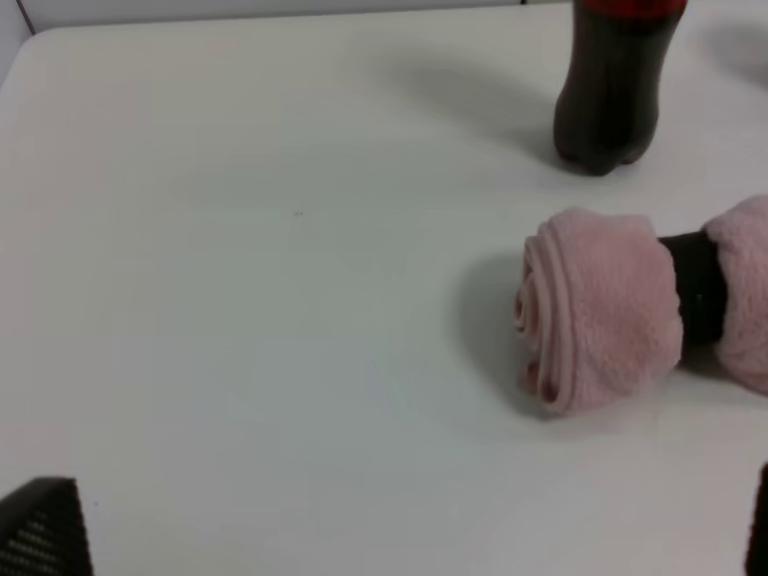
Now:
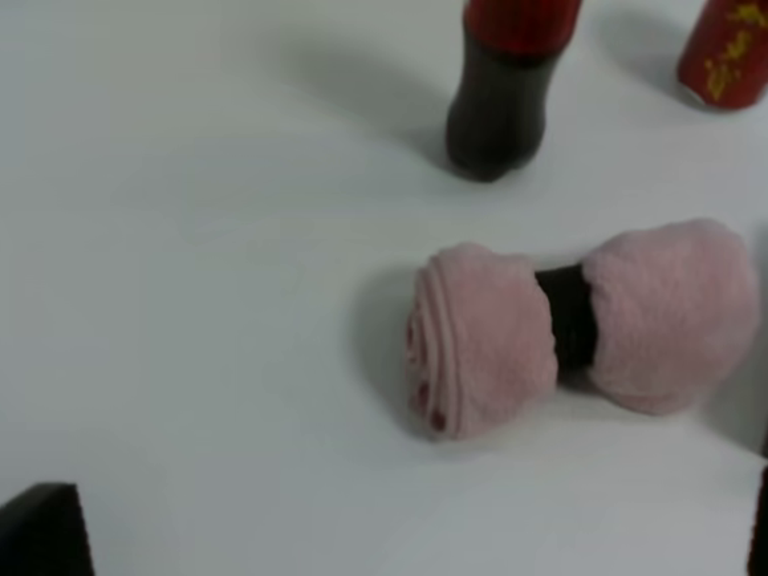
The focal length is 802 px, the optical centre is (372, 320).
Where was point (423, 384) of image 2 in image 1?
[533, 358]
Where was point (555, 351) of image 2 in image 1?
[679, 312]
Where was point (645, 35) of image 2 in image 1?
[756, 46]
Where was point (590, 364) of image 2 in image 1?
[719, 336]
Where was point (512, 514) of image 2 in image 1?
[635, 496]
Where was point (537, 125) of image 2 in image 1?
[651, 110]
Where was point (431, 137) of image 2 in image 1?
[537, 138]
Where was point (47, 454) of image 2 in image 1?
[145, 419]
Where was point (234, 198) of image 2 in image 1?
[338, 192]
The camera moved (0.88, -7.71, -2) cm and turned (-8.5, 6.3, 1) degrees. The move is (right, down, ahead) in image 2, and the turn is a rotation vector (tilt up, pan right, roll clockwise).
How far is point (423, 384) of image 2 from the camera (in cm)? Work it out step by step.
Match in image 1: (533, 358)
Lens distortion: small
Corrected for the turn = (533, 358) rotated by (8.5, -6.3, -1) degrees = (443, 237)
Parallax in y = 237 − 384 = -147 px
Pixels from centre = 237 − 320 = -83 px
Depth = (focal length × move down − pixels from centre × move ahead) ÷ parallax = (802 × (-7.71) − (-83) × (-2)) ÷ (-147) = (-6183.42 − 166) ÷ (-147) = -6349.42 ÷ (-147) = 43.2 cm
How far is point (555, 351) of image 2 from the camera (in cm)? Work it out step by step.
Match in image 1: (679, 312)
Lens distortion: small
Corrected for the turn = (679, 312) rotated by (8.5, -6.3, -1) degrees = (583, 190)
Parallax in y = 190 − 351 = -161 px
Pixels from centre = 190 − 320 = -130 px
Depth = (focal length × move down − pixels from centre × move ahead) ÷ parallax = (802 × (-7.71) − (-130) × (-2)) ÷ (-161) = (-6183.42 − 260) ÷ (-161) = -6443.42 ÷ (-161) = 40.0 cm
